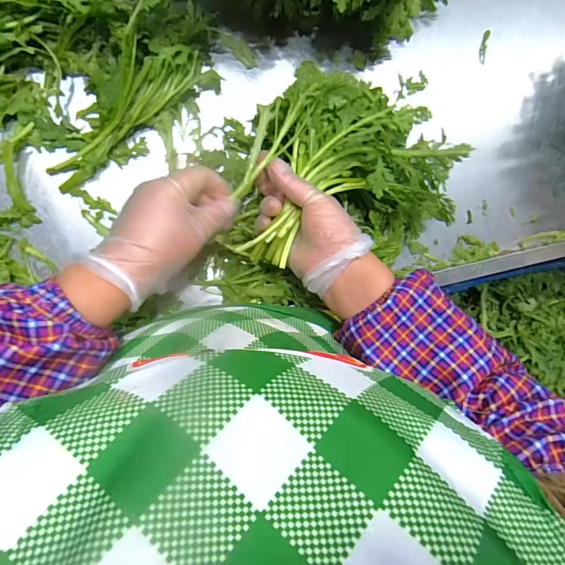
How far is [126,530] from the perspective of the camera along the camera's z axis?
0.126 m

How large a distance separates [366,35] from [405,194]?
0.678 ft

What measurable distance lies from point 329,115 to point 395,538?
34.7 cm

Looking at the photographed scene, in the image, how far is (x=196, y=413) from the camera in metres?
0.154

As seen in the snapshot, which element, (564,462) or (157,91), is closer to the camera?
(564,462)

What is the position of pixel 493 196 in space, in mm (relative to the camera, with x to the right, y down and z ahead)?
(264, -107, 500)

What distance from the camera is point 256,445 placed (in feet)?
0.498

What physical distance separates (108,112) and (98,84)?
2.7 cm

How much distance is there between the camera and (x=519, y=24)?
0.504 metres

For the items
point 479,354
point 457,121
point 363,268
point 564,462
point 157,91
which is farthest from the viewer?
point 457,121

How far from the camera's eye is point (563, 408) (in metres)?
0.295

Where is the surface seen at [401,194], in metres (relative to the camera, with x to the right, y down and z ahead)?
(0.124, -0.093, 0.417)

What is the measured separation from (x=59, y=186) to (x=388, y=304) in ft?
1.166

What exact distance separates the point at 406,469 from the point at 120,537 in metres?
0.101

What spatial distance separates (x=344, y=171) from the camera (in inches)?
15.26

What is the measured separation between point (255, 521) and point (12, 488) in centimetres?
8.5

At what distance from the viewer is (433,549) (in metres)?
0.131

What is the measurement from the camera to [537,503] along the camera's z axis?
0.161 meters

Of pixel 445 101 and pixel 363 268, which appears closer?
pixel 363 268

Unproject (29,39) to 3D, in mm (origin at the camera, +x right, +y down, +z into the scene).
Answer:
(-248, -238, 391)

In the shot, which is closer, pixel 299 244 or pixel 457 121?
pixel 299 244

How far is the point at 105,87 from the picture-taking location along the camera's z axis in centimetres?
39.8

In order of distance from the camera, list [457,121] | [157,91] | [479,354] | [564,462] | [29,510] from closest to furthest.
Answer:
1. [29,510]
2. [564,462]
3. [479,354]
4. [157,91]
5. [457,121]
